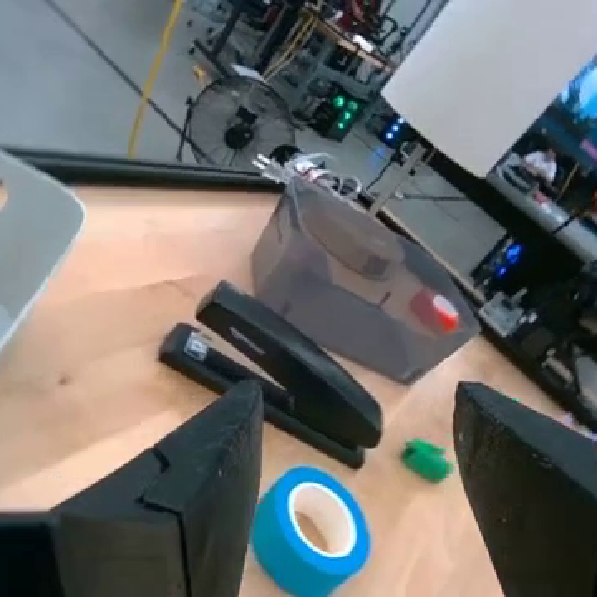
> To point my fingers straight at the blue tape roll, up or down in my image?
It has to go down to point at the blue tape roll.
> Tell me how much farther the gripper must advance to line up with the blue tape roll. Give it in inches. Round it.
The blue tape roll is 4 in ahead.
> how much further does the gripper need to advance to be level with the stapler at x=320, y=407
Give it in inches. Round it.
Approx. 8 in.
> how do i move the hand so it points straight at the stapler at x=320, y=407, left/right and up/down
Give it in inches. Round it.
Needs 0 in to the left and 5 in down to point at the stapler at x=320, y=407.
